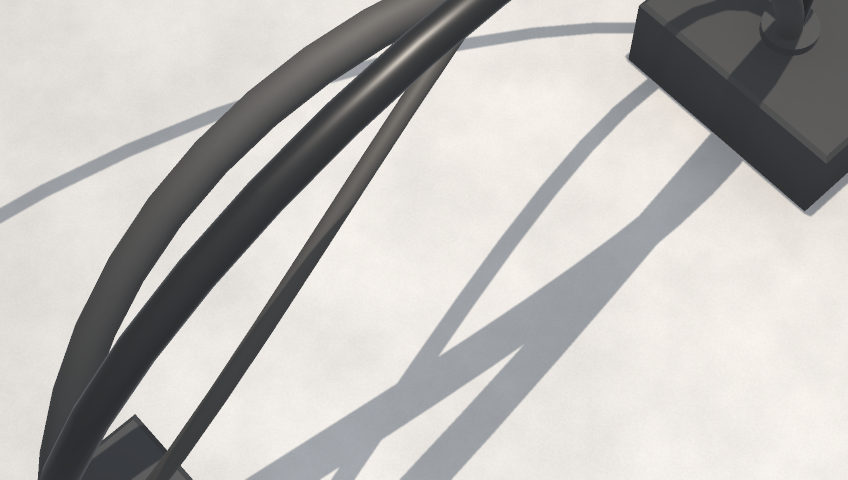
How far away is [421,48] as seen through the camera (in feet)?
1.228

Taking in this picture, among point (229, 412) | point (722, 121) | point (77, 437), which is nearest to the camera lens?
point (77, 437)

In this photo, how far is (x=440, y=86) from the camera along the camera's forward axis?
0.735m

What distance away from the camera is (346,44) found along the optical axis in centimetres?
42.2

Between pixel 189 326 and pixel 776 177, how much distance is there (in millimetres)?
269

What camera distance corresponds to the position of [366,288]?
689 millimetres

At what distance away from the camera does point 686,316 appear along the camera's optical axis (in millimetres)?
682

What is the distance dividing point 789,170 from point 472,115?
0.479 feet

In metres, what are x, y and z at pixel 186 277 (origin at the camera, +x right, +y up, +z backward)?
(-0.056, -0.009, -0.370)

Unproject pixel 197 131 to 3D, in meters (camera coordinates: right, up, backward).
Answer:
(-0.105, 0.050, -0.725)

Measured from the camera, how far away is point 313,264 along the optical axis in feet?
1.394

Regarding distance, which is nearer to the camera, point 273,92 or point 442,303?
point 273,92

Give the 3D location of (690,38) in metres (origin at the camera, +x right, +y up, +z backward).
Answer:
(0.117, 0.089, -0.689)

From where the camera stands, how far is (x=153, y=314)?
374mm

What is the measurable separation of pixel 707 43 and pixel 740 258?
0.096 m

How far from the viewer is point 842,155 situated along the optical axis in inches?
26.57

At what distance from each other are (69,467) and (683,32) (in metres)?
0.382

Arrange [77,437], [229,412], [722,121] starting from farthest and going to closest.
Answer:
1. [722,121]
2. [229,412]
3. [77,437]

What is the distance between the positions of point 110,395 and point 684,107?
0.406 meters

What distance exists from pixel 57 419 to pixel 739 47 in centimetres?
36.0

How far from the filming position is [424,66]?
37.6cm

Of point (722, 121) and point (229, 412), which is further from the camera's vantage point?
point (722, 121)

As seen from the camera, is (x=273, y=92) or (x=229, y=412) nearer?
(x=273, y=92)
